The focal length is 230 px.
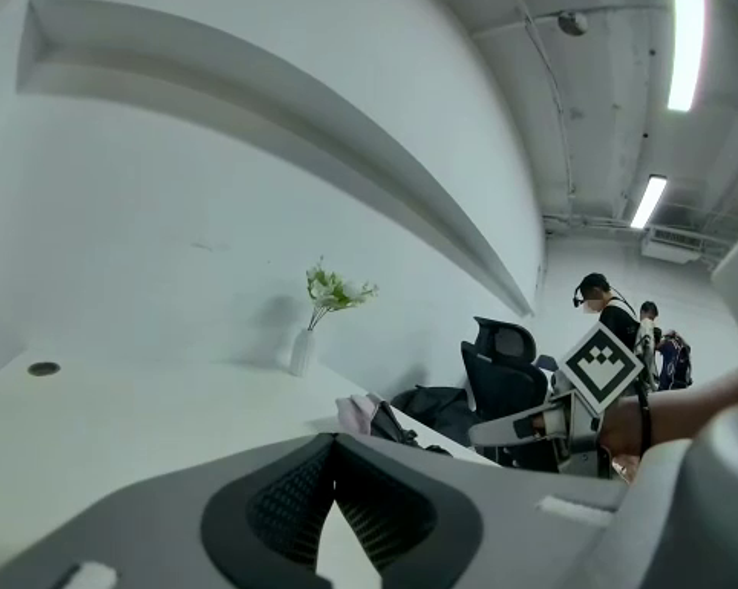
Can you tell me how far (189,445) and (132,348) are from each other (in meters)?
0.326

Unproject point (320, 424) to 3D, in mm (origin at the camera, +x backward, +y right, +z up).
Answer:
(-355, -79, -226)

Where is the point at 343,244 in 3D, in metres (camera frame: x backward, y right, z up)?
(-0.733, -0.078, 0.163)

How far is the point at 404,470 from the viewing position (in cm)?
6.9

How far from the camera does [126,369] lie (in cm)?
29.5

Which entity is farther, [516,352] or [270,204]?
[516,352]

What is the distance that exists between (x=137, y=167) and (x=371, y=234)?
2.282 feet

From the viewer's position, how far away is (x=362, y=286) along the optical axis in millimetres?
496

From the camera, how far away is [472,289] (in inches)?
62.69

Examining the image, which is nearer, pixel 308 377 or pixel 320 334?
pixel 308 377

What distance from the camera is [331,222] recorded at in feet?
2.260

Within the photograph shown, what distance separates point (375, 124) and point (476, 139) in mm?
870

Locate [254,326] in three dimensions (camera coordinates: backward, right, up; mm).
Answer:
(-552, -297, -81)

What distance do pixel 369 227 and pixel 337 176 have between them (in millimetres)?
204

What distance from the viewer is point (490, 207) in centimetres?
128.4

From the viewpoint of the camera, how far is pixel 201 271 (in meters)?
0.443

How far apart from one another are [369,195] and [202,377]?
0.744 meters

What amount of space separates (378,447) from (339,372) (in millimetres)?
740

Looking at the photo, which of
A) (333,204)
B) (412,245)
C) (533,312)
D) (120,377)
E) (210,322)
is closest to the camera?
(120,377)

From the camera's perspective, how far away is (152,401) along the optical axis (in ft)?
0.811

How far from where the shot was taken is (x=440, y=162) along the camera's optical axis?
82.4 cm

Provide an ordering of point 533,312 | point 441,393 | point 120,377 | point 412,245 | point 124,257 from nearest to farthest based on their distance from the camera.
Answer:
point 120,377 → point 124,257 → point 441,393 → point 412,245 → point 533,312

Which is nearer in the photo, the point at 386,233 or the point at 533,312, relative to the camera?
the point at 386,233
